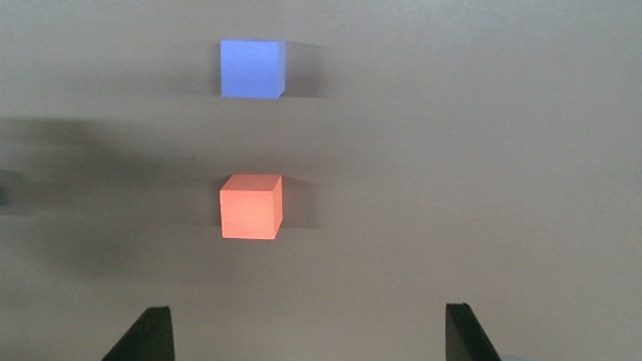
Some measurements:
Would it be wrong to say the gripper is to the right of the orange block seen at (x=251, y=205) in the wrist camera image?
no
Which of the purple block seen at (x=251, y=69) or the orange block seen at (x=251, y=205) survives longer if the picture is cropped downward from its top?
the orange block
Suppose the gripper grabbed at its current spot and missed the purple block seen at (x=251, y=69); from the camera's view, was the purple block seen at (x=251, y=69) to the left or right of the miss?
left
